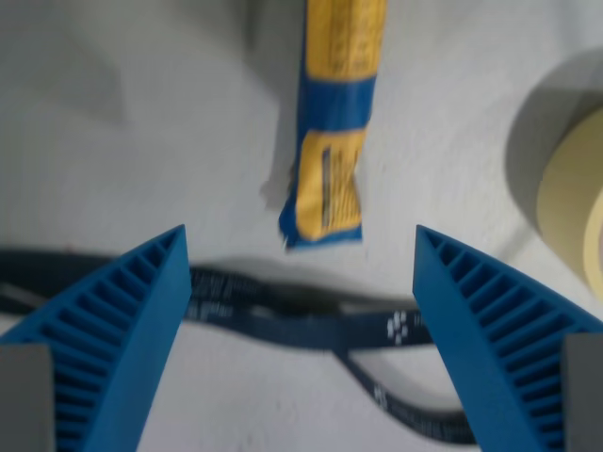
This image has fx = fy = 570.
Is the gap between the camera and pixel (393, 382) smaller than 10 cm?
No
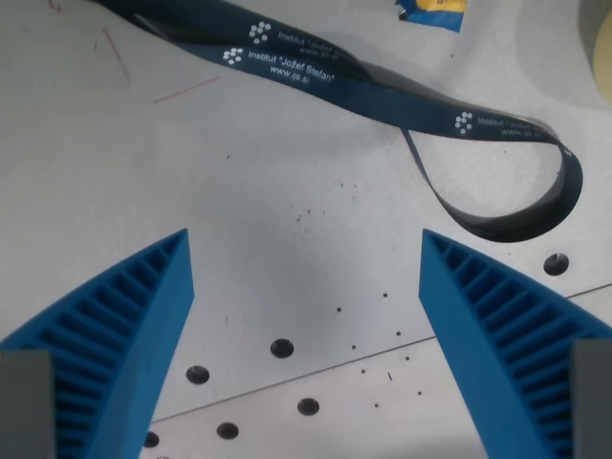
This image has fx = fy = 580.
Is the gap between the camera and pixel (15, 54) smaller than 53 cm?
Yes
